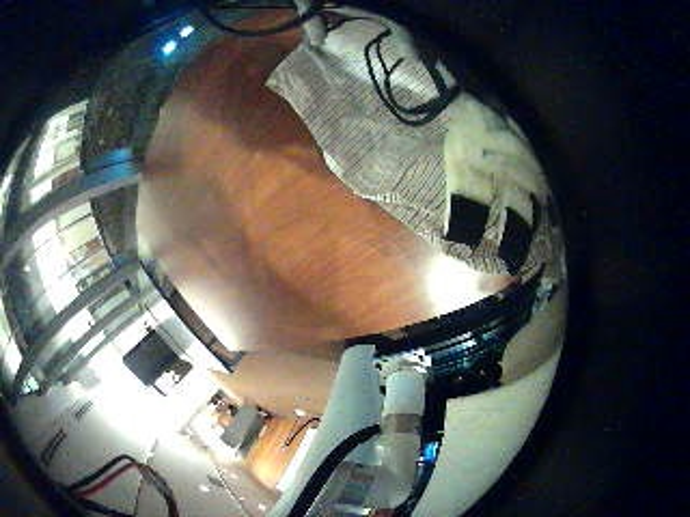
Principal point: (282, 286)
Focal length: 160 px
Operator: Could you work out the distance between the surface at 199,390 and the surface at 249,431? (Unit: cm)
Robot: 307.0 cm
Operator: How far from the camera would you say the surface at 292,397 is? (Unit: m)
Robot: 2.740 m
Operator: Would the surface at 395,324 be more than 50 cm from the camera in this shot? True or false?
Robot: False
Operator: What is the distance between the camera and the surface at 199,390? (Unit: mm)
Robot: 5834 mm
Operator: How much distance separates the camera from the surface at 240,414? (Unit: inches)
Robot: 182.5 in
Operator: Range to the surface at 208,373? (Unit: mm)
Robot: 5432 mm
